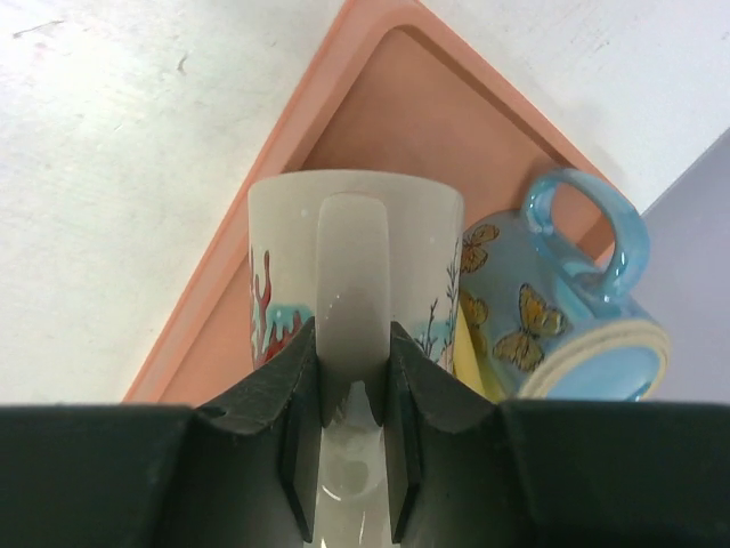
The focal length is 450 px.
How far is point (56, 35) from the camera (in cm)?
19.1
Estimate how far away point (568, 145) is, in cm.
24.7
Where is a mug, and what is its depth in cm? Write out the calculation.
Pixel: (559, 330)
Edges: (464, 311), (640, 276)
Size in the image = sqrt((640 - 464)^2 + (311 - 276)^2) = 179 px
True size ≈ 9.3 cm
Distance = focal length * true size / size in the image = 450 * 9.3 / 179 = 23.4 cm
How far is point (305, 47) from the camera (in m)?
0.217
